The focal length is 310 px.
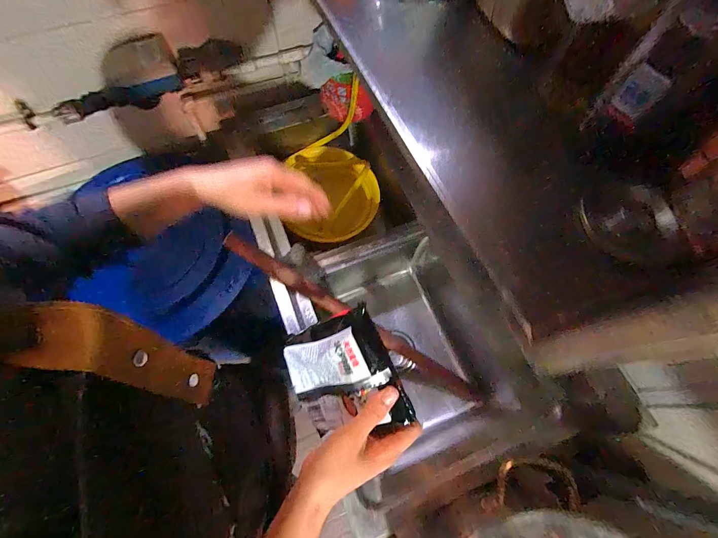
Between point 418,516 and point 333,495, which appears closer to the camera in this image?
point 333,495

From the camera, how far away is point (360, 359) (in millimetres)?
327

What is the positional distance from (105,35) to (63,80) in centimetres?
15.4

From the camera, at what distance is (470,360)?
80.4 centimetres

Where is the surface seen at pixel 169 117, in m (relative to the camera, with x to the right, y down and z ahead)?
(-0.514, -0.411, 0.846)

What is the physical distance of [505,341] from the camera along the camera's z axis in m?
0.77

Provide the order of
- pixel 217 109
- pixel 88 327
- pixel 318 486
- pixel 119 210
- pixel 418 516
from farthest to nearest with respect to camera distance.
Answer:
pixel 217 109, pixel 418 516, pixel 119 210, pixel 318 486, pixel 88 327

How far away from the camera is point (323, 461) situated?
0.30 meters

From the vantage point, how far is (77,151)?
81.2 cm

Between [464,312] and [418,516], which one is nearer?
[418,516]

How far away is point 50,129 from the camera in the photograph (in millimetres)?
745

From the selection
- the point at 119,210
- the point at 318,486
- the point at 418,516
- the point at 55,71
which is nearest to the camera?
the point at 318,486

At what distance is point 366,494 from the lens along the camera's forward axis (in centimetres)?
54.6

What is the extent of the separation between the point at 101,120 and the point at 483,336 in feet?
3.58

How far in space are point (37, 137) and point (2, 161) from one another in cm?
11.4

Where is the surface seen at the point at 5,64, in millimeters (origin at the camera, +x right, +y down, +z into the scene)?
(-723, -420, 640)

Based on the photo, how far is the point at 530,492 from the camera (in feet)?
1.67

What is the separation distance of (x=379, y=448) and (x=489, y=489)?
369 millimetres

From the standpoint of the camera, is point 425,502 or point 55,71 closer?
point 425,502

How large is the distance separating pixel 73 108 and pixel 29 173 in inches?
9.35

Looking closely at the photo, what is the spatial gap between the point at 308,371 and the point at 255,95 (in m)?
0.82

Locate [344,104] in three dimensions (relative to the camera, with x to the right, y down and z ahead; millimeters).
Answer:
(-39, -425, 805)

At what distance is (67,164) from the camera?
83.2 cm
